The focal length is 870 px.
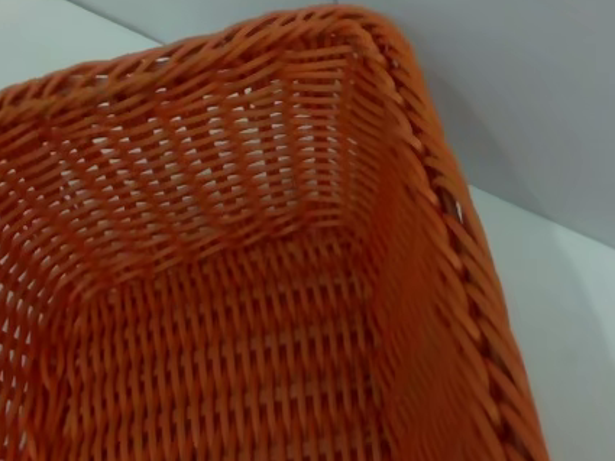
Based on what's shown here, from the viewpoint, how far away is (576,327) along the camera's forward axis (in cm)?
33.5

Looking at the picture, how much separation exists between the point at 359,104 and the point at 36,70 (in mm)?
273

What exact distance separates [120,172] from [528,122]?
0.167 metres

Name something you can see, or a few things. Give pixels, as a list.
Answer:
- basket (214, 367)

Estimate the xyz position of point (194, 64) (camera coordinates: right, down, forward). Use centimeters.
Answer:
(-4.4, -6.5, 34.2)

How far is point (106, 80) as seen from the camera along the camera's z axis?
0.345 m

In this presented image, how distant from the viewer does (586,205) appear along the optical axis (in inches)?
13.36

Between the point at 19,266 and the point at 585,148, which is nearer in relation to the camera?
the point at 585,148

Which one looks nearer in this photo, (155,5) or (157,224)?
(157,224)

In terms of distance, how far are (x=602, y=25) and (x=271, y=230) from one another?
0.180 m

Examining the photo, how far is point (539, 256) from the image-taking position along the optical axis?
0.359 metres

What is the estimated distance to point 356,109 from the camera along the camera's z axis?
1.145ft

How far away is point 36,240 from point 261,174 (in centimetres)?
10.0

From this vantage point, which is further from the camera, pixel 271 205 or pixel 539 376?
pixel 271 205

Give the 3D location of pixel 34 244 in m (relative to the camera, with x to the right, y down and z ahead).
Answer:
(-0.118, 0.006, 0.382)

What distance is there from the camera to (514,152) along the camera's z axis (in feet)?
1.145

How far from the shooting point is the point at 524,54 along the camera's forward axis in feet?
0.999

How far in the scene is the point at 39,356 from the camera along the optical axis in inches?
15.11
